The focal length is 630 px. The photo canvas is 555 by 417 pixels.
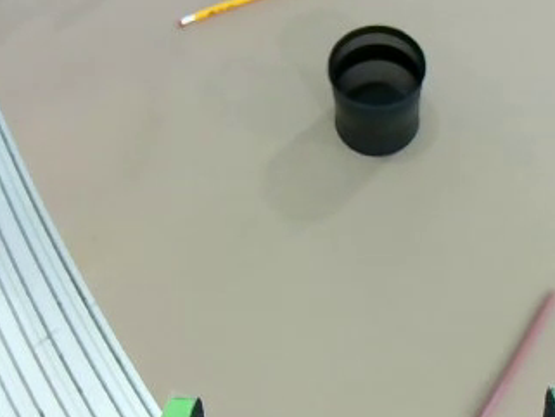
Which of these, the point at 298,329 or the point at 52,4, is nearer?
the point at 298,329

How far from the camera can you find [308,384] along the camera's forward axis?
529 mm

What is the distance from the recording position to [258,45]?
65.1 centimetres

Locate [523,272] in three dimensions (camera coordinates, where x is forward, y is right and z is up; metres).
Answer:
(0.531, 0.219, -0.057)

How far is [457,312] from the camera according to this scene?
529 mm

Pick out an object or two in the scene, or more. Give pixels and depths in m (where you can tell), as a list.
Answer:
- holder (377, 89)
- maroon pen (516, 360): 0.501 m

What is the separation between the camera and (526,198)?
1.815 feet

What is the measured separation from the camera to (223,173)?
1.992 ft

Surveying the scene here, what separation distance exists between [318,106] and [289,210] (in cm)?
11.1

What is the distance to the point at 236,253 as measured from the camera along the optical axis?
579mm

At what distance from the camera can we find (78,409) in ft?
2.275

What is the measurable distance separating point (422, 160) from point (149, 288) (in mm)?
284

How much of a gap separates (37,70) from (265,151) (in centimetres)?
30.1

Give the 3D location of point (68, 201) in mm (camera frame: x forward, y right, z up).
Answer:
(624, -216, 8)

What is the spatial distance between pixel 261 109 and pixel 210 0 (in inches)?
6.26

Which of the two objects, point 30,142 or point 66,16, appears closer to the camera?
point 30,142

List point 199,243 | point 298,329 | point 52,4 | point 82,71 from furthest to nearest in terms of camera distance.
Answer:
point 52,4
point 82,71
point 199,243
point 298,329

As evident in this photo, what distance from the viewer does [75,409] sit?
69.4 cm
